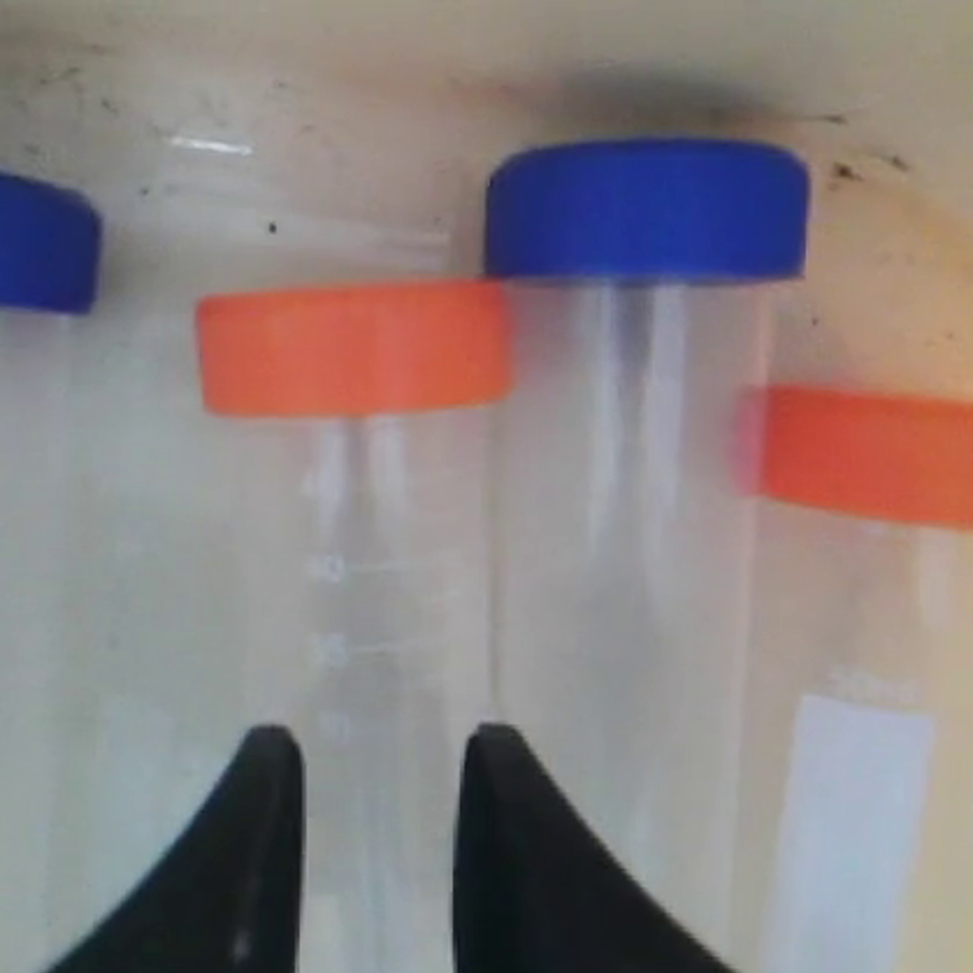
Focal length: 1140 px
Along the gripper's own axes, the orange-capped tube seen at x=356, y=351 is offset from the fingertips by 0.2 centimetres to the left, 4.6 centimetres up and 1.3 centimetres forward.
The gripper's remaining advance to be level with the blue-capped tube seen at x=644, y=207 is 1.2 centimetres.
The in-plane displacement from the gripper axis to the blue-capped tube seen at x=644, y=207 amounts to 2.6 centimetres to the right and 6.0 centimetres up.
